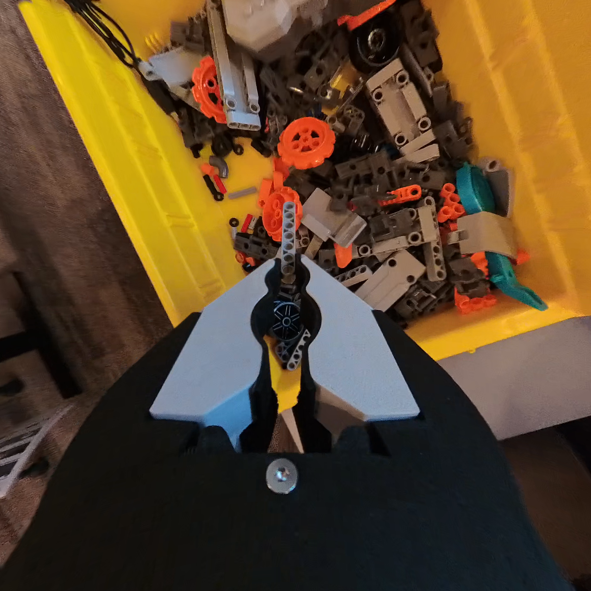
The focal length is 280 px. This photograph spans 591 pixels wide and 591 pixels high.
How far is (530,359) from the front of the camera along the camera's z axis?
22.2 centimetres

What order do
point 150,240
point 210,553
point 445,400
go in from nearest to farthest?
point 210,553 → point 445,400 → point 150,240

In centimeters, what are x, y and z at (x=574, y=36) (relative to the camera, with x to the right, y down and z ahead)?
(11.1, -10.4, 10.8)

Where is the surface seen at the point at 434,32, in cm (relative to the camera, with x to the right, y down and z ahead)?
(8.6, -16.3, 16.5)

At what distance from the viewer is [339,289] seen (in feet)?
0.351

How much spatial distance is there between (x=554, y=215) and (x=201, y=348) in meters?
0.191

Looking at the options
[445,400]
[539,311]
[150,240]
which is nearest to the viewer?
[445,400]

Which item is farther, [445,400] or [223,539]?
[445,400]

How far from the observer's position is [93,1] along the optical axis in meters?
0.153

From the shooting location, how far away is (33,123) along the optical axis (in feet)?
3.167

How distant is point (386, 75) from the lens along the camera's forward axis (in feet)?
0.571

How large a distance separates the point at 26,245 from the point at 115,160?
136.1cm

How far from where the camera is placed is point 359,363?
7.8cm

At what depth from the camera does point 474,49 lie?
14.9 centimetres

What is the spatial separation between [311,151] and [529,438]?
1.278 ft

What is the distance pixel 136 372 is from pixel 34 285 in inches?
57.17

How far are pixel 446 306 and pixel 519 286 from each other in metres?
0.047

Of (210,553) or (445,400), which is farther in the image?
(445,400)

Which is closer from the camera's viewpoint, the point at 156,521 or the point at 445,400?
the point at 156,521

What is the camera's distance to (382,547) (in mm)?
44

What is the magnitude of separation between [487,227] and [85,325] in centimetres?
136.6

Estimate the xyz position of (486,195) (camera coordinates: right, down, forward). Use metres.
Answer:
(0.121, -0.064, 0.175)

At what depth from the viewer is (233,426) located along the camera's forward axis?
7.2 centimetres
